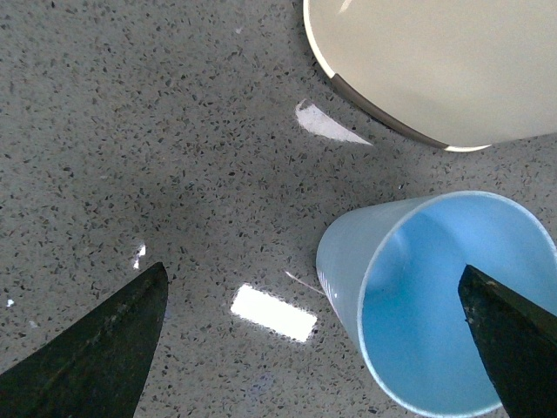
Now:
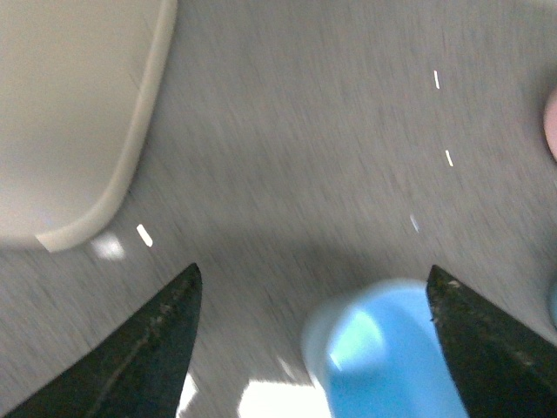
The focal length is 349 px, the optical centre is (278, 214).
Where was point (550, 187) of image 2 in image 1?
out of view
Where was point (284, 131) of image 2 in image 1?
out of view
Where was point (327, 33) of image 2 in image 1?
out of view
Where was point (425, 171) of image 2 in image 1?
out of view
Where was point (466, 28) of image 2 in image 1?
out of view
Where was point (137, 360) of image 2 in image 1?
on the gripper
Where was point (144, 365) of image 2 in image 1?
on the gripper
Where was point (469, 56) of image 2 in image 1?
out of view
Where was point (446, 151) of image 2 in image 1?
out of view
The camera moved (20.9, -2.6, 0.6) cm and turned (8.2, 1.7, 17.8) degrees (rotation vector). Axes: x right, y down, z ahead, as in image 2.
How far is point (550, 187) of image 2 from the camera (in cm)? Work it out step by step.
Same point in image 1: out of view, so can't triangulate
Estimated depth: about 28.4 cm
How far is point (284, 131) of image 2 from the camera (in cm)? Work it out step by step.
Same point in image 1: out of view, so can't triangulate
Estimated depth: about 24.6 cm
